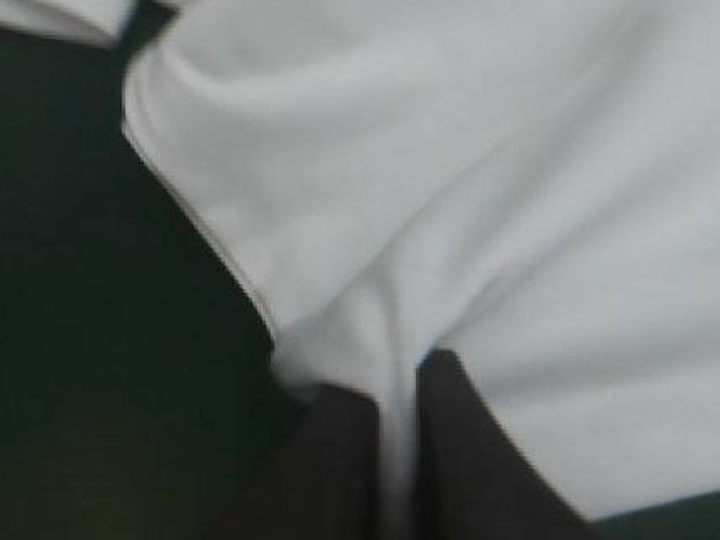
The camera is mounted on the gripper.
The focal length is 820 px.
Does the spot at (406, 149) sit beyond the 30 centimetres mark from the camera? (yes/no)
no
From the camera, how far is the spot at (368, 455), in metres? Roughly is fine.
Estimated at 0.09 metres.
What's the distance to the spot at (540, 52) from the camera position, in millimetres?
Somewhere near 176 millimetres.
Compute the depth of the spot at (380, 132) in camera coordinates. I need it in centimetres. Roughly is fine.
It's about 17 centimetres away.
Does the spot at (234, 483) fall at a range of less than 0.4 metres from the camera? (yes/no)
yes
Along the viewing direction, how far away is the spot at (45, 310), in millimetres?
Depth: 237 millimetres.
